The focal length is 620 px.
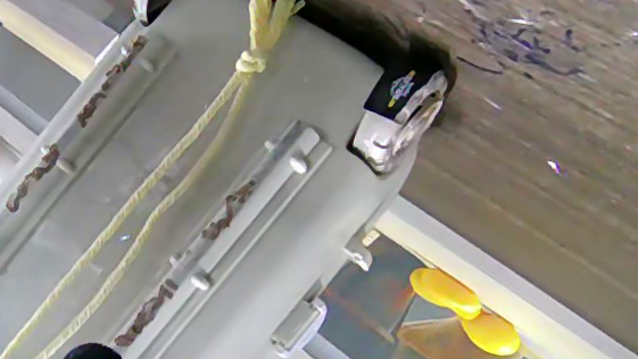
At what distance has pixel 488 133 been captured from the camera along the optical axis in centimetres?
36.3

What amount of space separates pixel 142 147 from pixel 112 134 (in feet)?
0.070

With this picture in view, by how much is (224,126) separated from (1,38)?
434 mm

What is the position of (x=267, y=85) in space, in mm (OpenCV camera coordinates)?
(-29, -50, 343)

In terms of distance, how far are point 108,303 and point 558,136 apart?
9.13 inches

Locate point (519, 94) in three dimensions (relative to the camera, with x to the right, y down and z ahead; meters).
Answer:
(0.086, -0.037, 0.314)

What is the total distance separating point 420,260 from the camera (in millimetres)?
550

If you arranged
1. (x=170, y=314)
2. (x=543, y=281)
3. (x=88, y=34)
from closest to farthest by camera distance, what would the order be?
(x=170, y=314)
(x=543, y=281)
(x=88, y=34)

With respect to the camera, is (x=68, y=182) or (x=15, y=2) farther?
(x=15, y=2)

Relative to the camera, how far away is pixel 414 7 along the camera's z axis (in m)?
0.309

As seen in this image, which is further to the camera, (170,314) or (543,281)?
(543,281)

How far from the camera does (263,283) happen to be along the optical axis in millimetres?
323

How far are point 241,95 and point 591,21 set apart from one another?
163 mm

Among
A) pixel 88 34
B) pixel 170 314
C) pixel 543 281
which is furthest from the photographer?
pixel 88 34

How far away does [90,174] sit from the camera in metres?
0.339

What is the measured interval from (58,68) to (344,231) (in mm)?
422

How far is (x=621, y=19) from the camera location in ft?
0.789

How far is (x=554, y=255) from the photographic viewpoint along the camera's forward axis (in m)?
0.442

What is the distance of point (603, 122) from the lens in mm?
292

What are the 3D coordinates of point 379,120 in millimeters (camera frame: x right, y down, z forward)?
(26, -27, 312)

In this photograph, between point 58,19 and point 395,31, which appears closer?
point 395,31

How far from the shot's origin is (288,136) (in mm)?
329

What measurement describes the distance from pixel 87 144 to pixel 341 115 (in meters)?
0.142
